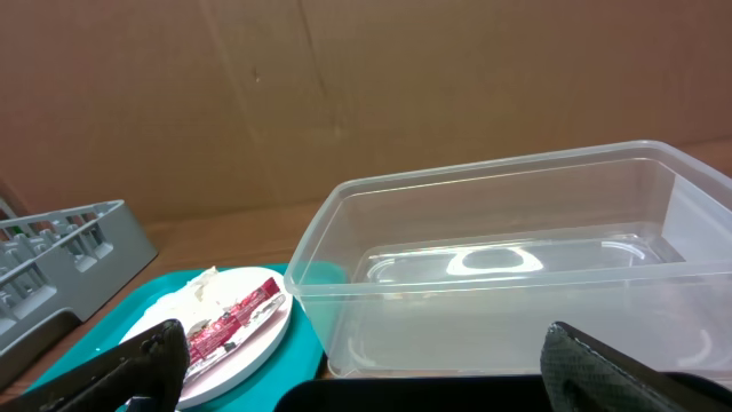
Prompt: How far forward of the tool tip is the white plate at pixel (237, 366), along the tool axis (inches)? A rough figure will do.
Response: 7 in

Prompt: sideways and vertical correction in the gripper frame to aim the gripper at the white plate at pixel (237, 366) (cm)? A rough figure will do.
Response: Left 12 cm and down 21 cm

